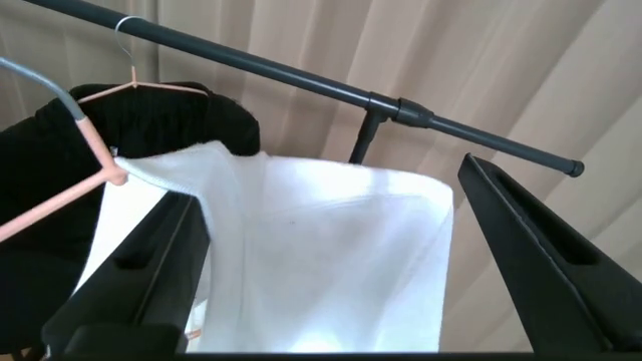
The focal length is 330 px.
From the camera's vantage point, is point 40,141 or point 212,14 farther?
point 212,14

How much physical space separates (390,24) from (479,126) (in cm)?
27.6

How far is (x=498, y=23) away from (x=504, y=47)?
0.045 m

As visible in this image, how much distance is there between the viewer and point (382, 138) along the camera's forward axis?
2.336ft

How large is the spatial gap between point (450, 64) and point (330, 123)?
0.255 m

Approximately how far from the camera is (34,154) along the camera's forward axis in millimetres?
399

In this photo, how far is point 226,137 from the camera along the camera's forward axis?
53.7 centimetres

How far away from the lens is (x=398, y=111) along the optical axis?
0.391 meters

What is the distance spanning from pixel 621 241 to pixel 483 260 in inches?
12.76

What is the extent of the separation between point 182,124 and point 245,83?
0.656 feet

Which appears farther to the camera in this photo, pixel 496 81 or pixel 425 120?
pixel 496 81

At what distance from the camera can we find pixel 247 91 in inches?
25.90

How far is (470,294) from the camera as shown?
954 mm

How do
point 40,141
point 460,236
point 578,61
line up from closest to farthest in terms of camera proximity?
point 40,141 < point 578,61 < point 460,236

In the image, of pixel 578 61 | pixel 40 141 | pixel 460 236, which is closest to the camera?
pixel 40 141

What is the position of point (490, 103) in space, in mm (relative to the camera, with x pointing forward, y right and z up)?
(630, 334, 153)

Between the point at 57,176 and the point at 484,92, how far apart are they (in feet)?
2.335

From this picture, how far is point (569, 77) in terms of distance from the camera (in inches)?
23.16

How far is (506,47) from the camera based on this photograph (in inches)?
22.43

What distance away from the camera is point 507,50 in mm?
573

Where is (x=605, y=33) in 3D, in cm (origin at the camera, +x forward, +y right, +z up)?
(54.2, 48.6, 25.2)

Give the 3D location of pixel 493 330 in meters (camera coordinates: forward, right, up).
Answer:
(1.038, 0.563, -0.482)

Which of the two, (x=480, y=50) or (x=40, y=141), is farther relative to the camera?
(x=480, y=50)
